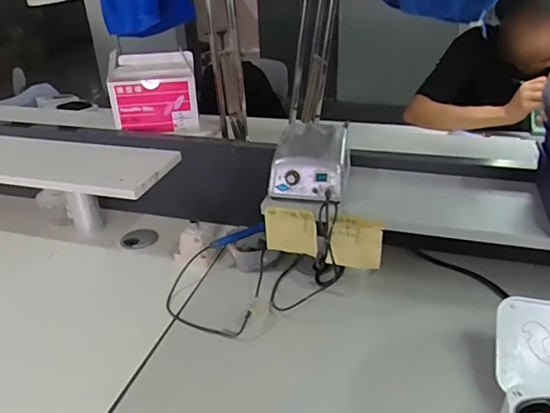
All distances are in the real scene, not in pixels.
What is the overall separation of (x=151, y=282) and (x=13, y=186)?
300mm

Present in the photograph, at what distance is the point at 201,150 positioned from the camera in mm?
828

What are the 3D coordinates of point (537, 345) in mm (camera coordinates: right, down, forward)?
(298, 158, 531)

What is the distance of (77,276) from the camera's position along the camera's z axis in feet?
2.51

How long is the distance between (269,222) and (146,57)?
22.38 inches

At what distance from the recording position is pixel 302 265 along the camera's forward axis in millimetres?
761

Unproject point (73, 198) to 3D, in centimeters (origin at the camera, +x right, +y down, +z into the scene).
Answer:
(-37.0, -1.5, 86.0)

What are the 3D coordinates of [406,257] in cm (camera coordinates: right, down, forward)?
(21.4, 8.3, 76.1)

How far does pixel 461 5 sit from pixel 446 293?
0.61 metres

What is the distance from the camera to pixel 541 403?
0.46m

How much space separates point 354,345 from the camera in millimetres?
627

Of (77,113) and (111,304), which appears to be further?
(77,113)

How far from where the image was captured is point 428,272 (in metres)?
0.74

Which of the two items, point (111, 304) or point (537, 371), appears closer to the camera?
point (537, 371)

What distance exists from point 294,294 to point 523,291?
17.04 inches

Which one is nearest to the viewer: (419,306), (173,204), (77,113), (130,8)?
(419,306)

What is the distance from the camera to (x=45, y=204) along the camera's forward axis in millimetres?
880

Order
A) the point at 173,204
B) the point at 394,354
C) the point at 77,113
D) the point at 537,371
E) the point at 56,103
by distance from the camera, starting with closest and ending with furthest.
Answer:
the point at 537,371, the point at 394,354, the point at 173,204, the point at 77,113, the point at 56,103

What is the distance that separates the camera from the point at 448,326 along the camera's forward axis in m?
0.64

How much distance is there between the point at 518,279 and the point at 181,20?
2.784 feet

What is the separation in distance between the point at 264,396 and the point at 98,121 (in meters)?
0.89

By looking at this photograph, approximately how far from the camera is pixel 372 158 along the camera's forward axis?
808 millimetres

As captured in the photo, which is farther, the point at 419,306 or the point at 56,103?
the point at 56,103
